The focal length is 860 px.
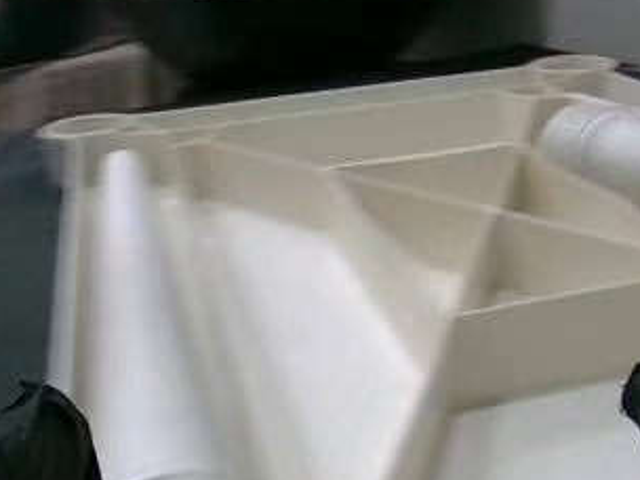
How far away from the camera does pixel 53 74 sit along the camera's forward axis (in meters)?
0.972

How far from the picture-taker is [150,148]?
0.466 metres

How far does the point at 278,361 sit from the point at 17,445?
0.665 ft

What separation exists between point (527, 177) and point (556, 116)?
34mm

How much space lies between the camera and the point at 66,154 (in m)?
0.488

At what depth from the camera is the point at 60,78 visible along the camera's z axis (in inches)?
38.42

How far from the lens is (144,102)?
1026 millimetres

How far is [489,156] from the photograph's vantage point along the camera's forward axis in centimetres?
37.8

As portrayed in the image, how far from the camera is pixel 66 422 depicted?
9.5 cm

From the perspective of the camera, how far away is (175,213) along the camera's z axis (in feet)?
1.396

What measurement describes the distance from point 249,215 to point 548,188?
0.453 ft

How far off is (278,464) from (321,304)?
9.7 centimetres

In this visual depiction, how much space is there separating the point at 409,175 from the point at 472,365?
5.47 inches

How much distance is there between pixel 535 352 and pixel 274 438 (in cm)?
8.1

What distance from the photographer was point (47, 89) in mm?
973

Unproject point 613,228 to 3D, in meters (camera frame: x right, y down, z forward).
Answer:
(0.114, -0.004, 0.338)

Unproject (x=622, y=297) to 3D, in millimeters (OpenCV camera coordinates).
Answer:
(89, 17, 254)

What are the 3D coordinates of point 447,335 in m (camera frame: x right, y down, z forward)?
(0.037, 0.028, 0.247)
